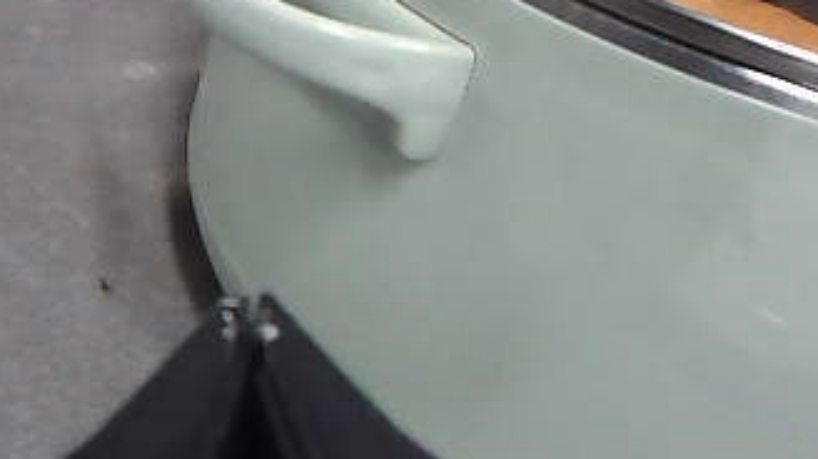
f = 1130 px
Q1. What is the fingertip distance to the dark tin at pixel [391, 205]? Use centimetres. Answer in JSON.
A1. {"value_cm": null}

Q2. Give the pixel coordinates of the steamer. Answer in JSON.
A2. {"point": [604, 253]}

